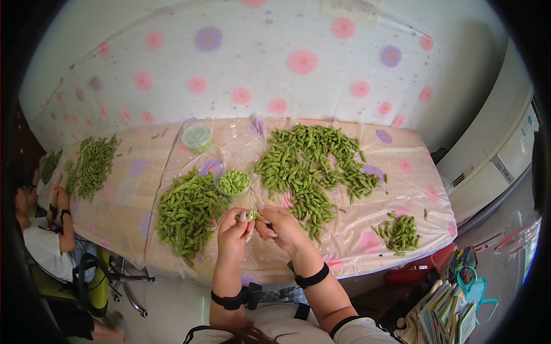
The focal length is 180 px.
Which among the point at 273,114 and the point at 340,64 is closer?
the point at 340,64

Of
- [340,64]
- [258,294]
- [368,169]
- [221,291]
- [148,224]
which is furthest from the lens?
[368,169]

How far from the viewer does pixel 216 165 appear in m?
0.573

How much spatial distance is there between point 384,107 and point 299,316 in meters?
0.840

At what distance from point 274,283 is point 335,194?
1.048ft

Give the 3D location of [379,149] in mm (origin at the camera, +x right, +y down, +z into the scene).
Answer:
(426, -86, 645)

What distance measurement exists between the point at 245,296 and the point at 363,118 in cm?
79.8

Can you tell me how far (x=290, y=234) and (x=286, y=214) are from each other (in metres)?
0.039

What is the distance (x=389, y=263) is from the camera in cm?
40.1

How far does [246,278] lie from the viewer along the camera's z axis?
38.9 cm

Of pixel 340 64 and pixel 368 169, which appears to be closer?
pixel 340 64

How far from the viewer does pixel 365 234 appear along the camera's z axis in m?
0.456

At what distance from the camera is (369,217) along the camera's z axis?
1.596ft

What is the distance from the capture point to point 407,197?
1.725ft

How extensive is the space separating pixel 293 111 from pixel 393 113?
497 mm

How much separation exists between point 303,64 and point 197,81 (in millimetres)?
383

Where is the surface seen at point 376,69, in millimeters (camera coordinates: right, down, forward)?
(364, -371, 498)

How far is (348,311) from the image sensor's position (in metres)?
0.265

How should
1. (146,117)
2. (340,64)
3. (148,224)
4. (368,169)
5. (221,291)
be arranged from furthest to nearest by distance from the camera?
(146,117), (368,169), (340,64), (148,224), (221,291)

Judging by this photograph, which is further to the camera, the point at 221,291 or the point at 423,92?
the point at 423,92

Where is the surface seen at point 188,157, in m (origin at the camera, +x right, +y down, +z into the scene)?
(-0.321, -0.047, 0.578)

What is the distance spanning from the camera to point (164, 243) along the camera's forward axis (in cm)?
40.8

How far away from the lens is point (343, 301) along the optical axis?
0.930 feet
